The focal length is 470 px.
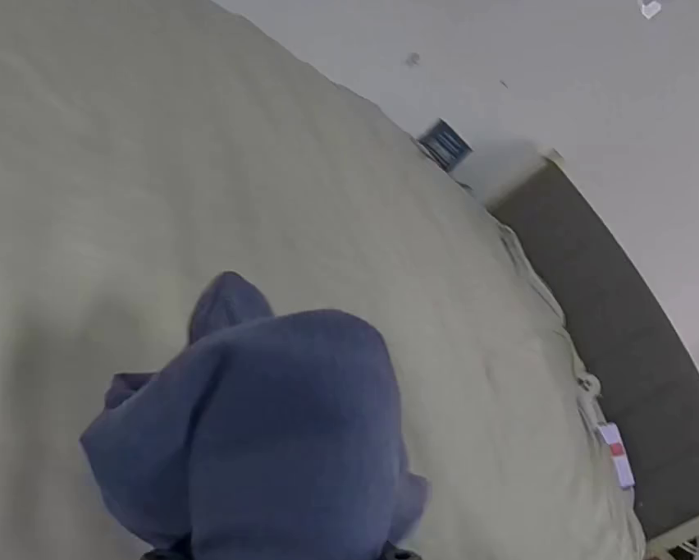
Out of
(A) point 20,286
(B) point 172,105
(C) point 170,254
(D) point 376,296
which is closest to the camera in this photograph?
(A) point 20,286

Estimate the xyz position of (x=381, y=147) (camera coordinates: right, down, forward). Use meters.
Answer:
(0.069, -0.269, 0.924)

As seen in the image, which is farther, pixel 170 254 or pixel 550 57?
pixel 550 57

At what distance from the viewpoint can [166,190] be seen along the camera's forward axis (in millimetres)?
311

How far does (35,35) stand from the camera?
0.969 feet

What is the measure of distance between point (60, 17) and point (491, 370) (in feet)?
2.199

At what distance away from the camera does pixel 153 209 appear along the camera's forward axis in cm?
28.8

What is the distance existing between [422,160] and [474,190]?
48.2 centimetres

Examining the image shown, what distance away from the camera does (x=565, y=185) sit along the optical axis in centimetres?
139.1

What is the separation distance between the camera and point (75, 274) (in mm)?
213

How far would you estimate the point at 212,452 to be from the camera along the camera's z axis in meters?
0.093

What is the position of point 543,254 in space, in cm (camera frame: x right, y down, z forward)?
(59.2, -8.5, 135.3)

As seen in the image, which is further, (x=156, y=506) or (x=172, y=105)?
(x=172, y=105)

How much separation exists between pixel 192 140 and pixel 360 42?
0.875 metres

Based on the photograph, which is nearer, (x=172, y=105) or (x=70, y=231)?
(x=70, y=231)

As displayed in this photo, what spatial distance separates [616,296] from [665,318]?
0.503ft

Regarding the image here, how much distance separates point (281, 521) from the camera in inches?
3.30

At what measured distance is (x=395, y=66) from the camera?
116.8 cm

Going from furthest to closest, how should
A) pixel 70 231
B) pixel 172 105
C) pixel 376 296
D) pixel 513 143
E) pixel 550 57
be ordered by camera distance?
1. pixel 513 143
2. pixel 550 57
3. pixel 376 296
4. pixel 172 105
5. pixel 70 231

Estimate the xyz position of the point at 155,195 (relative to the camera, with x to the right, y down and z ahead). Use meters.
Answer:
(-0.132, -0.061, 0.299)

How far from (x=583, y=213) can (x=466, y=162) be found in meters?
0.412

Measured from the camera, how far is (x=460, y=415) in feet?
1.557

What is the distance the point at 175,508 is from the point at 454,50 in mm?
1322
